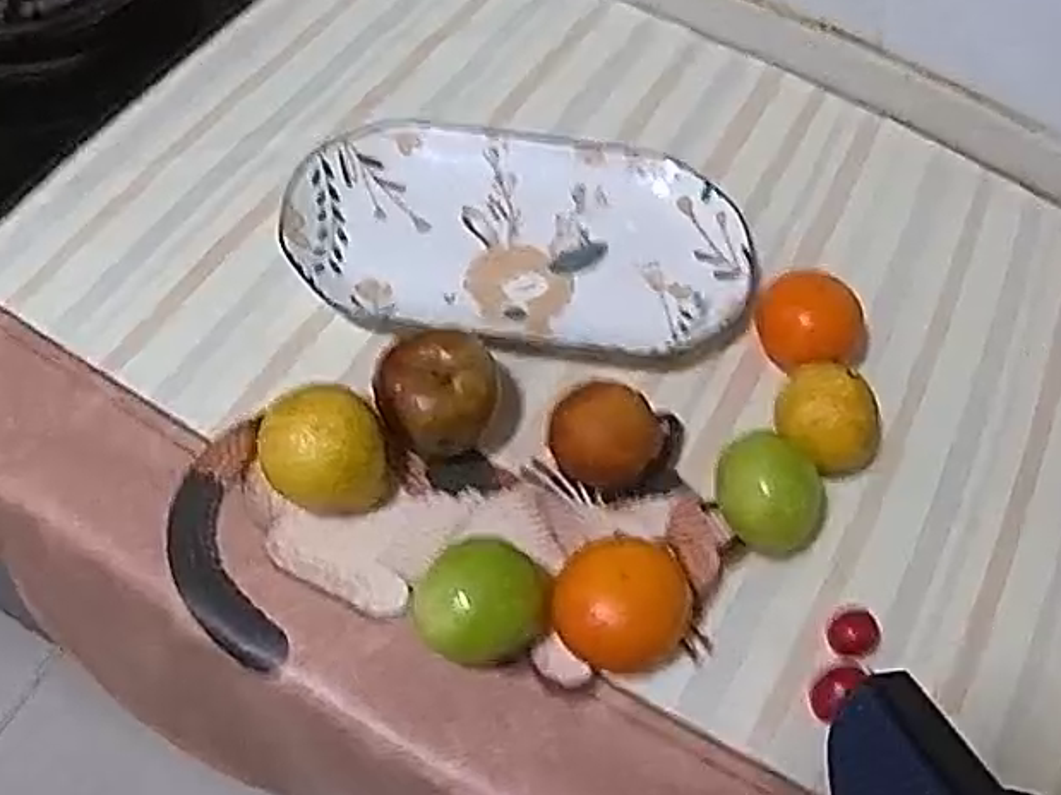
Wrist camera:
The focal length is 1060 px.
Check the length of the white floral plate at column 537, row 240. I need it in millimeters. Format: JSON
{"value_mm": 282}

Tell which is farther away: the orange at column 623, row 597 or the white floral plate at column 537, row 240. Format: JSON
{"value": "white floral plate"}

Find the true width of the orange at column 623, row 597. I need it in millimeters. Format: JSON
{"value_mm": 66}

I'm wondering whether the brown fruit at column 432, row 388 is less wide than 91 millimetres. Format: JSON
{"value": true}

